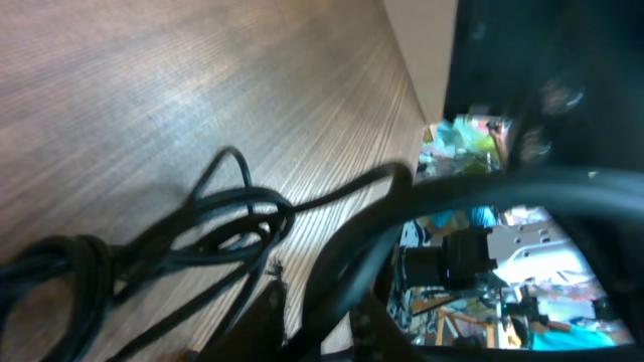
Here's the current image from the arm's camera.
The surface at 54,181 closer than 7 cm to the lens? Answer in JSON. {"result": false}
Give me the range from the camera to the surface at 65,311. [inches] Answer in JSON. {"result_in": 6.8}
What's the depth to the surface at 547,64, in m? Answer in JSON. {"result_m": 0.087}
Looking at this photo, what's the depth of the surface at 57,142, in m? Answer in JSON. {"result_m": 0.182}
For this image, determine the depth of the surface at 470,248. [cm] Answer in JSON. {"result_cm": 43.2}
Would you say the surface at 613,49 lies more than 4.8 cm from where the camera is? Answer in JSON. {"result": true}
